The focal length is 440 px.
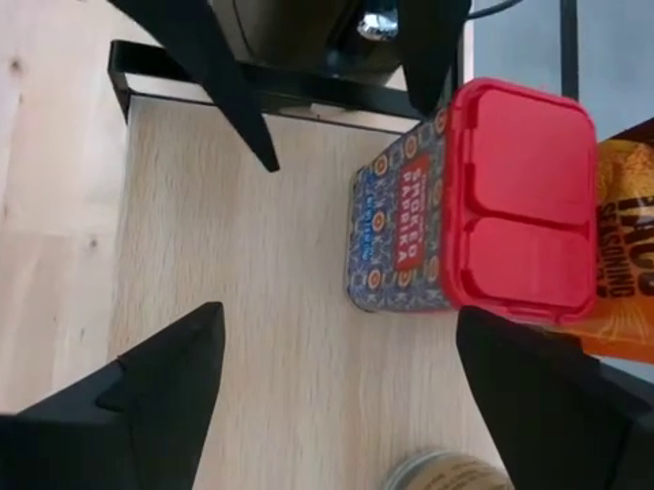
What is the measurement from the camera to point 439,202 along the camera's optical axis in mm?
128

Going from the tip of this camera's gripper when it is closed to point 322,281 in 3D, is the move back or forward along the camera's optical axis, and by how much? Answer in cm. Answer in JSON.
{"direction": "forward", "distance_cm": 7.4}

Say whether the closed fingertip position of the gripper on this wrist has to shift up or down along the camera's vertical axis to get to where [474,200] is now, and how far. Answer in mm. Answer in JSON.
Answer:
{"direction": "up", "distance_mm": 31}

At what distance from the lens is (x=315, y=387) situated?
0.580ft

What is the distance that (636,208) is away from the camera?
0.465 ft

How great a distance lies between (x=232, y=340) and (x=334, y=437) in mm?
57

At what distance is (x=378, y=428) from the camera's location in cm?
18.3

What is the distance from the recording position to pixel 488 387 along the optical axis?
0.094 meters

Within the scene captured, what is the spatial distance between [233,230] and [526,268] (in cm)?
10.7

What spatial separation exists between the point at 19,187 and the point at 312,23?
0.216 metres

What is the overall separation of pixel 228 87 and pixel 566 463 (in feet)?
0.365

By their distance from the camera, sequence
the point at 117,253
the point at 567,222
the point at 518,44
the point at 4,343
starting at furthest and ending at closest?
the point at 518,44 > the point at 4,343 > the point at 117,253 > the point at 567,222

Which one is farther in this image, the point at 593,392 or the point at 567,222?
the point at 567,222

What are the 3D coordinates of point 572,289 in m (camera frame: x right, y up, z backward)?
(0.066, -0.012, -0.122)

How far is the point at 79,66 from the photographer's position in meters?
0.302

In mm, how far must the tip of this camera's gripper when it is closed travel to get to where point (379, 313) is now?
83

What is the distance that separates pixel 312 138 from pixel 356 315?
0.078m

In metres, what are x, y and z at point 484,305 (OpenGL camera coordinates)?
(0.041, -0.016, -0.117)

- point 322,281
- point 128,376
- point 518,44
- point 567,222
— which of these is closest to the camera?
point 128,376

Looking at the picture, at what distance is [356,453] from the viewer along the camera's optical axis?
0.178 meters

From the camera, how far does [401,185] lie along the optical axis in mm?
156

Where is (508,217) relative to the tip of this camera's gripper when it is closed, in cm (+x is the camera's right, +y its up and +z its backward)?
(4.4, 2.7, -1.0)

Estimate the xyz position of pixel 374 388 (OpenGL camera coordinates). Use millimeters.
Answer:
(19, -60, -185)

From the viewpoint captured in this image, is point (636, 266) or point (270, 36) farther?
point (270, 36)

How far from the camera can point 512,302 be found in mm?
118

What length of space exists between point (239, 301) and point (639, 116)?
5.948 feet
